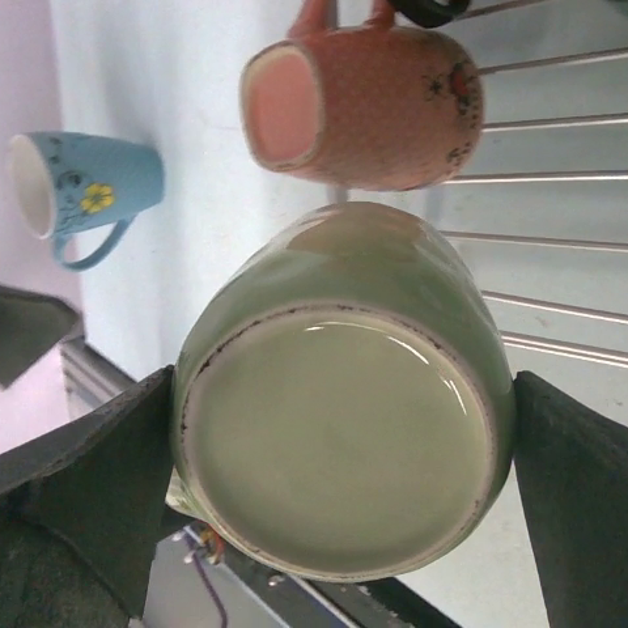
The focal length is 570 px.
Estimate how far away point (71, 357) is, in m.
0.756
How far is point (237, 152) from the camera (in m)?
0.426
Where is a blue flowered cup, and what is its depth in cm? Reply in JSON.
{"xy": [87, 177], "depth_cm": 43.3}
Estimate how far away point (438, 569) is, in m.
0.402
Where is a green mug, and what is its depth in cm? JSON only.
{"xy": [344, 406], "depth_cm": 11.8}
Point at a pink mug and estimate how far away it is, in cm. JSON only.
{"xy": [360, 97], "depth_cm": 19.5}
